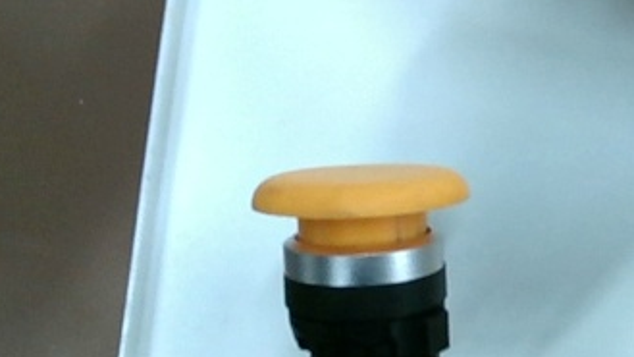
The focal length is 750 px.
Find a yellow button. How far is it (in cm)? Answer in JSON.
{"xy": [351, 209], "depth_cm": 12.7}
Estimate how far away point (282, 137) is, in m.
0.189
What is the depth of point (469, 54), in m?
0.187
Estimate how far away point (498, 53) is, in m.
0.186
